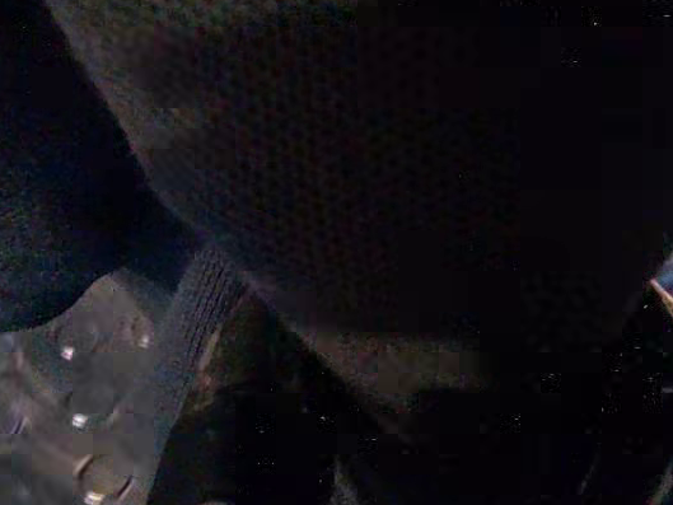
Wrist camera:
> Given pixel (246, 307) and pixel (430, 179), return the one farther from the camera.
pixel (246, 307)
> How far apart are pixel (590, 336) and pixel (430, 179) in real space, point to point? I need it in cm. Leave out the unit.
2.8
> is the camera less than 15 centimetres away from pixel (442, 396)
Write 1 for yes and 0 for no.
1
> So is pixel (590, 336) further from the camera than 3.6 centimetres, would you say? Write 1 for yes and 0 for no.
1
> Estimate depth: pixel (143, 158). I need it in cm. Leave out the unit.
5.8
